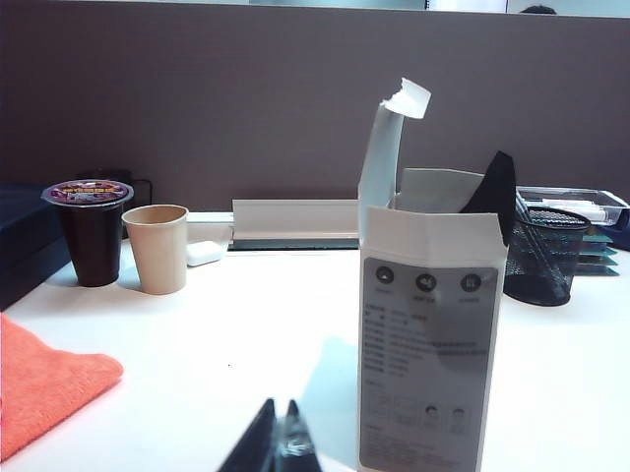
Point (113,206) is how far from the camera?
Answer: Maybe 51.5 centimeters.
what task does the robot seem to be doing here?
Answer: unclear, maybe handling tabletop items
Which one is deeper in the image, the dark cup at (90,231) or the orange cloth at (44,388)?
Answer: The farther one is the dark cup.
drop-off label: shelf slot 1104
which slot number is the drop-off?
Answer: the drop-off is shelf slot 1104.
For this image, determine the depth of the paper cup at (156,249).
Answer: About 51.4 centimeters from the camera.
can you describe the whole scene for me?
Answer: a white table holds an open box with printed text and icons in the foreground, with a reddish-orange cloth at the left edge. further back are a dark cup with a sealed lid, a tan cup, a black mesh holder and a clear container, all in front of a dark partition. the tips of a gripper poke in at the bottom.
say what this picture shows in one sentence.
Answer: it's a gripper's view of a white desk with an open box, a couple of cups, a mesh holder and a reddish-orange cloth.
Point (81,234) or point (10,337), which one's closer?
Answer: Point (10,337) is in front.
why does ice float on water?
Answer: ice floats because water expands when it freezes, making it less dense than the liquid.
